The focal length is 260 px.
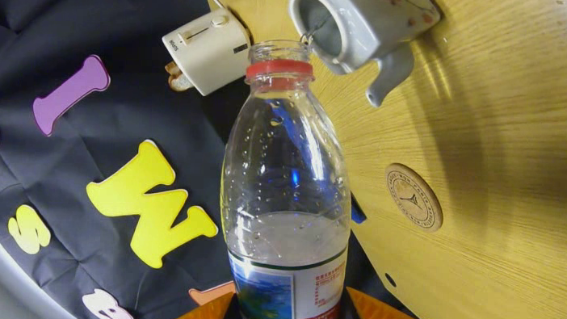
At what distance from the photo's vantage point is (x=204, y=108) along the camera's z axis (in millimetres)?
605

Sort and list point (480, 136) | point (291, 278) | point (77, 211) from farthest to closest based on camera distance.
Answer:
point (77, 211)
point (480, 136)
point (291, 278)

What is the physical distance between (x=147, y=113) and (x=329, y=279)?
644 millimetres

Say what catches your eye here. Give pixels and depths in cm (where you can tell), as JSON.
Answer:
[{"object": "coaster", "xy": [414, 185]}, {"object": "bottle", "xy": [286, 215], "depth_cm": 9.4}, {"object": "toaster", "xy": [205, 49], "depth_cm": 40.6}, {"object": "table", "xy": [528, 158]}, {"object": "teapot", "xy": [359, 13]}]

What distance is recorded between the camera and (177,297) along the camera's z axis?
64.2 centimetres

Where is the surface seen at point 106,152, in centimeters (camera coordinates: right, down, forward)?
(-47.9, -3.8, 58.2)

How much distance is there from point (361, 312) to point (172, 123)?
61.8 cm

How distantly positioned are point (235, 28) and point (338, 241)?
0.45 metres

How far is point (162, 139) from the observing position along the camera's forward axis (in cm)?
59.5

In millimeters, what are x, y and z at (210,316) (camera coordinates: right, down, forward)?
(-36, 83, 98)

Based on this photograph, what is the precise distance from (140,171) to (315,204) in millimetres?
626

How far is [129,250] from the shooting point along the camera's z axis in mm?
622

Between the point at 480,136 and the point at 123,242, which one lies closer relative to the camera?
the point at 480,136

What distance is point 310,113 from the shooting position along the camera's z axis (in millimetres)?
104

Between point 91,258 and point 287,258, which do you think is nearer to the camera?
point 287,258

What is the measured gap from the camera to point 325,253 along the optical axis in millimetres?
96

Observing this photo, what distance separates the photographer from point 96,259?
609mm

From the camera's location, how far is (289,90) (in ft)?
0.35
